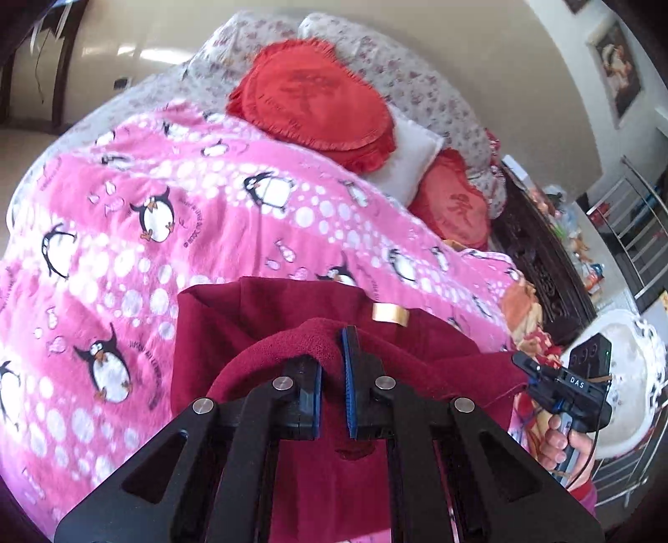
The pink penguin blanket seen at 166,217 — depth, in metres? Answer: About 0.183 m
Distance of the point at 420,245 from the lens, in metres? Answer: About 0.380 m
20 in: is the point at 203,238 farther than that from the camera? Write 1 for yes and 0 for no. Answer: 0
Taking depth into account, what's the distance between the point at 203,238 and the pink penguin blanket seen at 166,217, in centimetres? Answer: About 3.9 cm
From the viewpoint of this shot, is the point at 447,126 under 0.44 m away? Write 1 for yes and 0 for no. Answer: 0
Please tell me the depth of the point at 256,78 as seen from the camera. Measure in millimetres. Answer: About 471 mm
